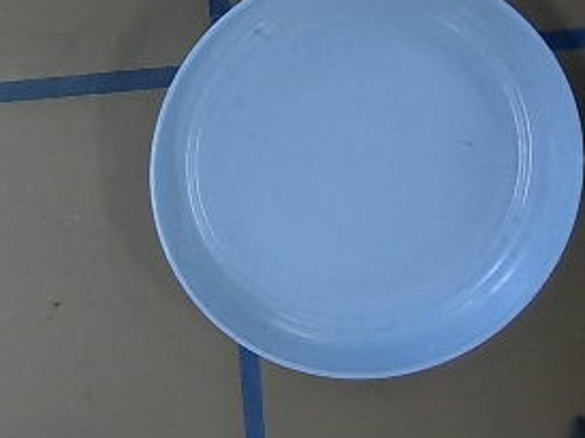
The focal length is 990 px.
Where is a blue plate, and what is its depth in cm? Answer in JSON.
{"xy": [368, 171], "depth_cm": 48.2}
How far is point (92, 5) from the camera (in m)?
0.471
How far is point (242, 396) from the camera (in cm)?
50.7
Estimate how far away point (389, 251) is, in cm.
48.8
